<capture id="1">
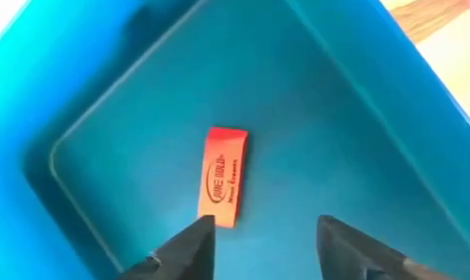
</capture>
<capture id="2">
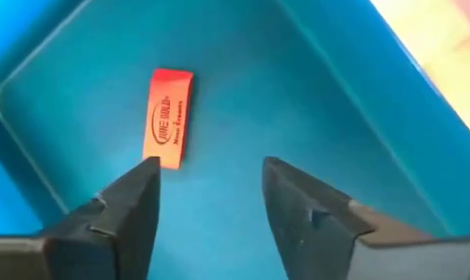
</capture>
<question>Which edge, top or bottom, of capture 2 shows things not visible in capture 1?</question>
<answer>bottom</answer>
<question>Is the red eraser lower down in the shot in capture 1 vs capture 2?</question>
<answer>yes</answer>
